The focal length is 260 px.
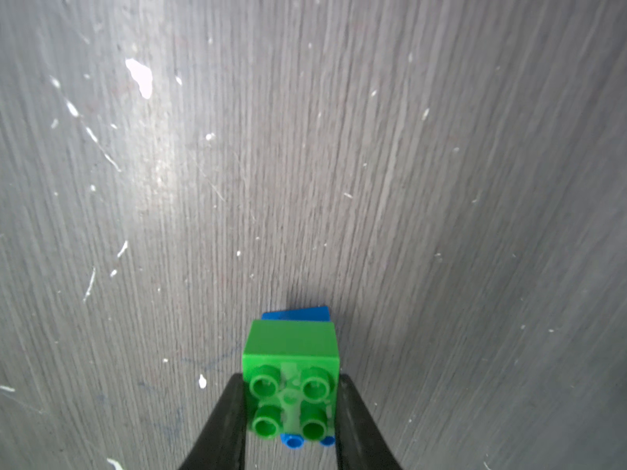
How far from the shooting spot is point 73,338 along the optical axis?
129 millimetres

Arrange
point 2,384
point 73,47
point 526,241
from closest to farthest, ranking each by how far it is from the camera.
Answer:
point 73,47 → point 526,241 → point 2,384

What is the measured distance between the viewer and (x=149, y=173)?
0.325 ft

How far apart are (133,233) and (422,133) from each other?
121 mm

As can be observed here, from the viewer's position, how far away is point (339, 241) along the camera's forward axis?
112mm

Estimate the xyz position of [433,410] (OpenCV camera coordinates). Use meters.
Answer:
(0.068, 0.094, 0.154)

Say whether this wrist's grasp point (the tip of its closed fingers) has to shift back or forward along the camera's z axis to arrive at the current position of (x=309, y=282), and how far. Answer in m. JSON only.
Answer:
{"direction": "forward", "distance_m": 0.025}

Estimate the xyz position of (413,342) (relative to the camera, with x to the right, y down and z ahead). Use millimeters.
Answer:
(50, 50, 134)

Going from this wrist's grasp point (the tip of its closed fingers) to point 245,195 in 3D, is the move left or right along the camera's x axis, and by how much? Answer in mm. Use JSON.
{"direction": "left", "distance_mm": 23}

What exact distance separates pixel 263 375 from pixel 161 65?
0.101m

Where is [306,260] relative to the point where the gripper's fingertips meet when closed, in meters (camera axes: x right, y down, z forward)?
(0.001, -0.041, 0.020)

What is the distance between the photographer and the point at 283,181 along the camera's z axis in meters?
0.102

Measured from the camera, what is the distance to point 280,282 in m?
0.119

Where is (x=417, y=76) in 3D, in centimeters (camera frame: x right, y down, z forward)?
(3.5, -4.9, 9.0)

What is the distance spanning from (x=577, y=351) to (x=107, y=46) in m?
0.236

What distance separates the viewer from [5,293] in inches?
4.65

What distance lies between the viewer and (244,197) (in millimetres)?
104

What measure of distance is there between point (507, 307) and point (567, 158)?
0.207 feet

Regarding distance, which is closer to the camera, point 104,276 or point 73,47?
point 73,47

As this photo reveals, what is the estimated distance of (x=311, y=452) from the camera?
168mm

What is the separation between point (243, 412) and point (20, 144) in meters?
0.123

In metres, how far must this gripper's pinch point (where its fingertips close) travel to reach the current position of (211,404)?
0.088

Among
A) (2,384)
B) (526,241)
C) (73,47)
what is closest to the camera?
(73,47)

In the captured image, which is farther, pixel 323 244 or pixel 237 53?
pixel 323 244

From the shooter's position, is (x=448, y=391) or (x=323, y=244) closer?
(x=323, y=244)

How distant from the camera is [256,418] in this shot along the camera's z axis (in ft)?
0.279

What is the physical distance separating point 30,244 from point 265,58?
0.126m
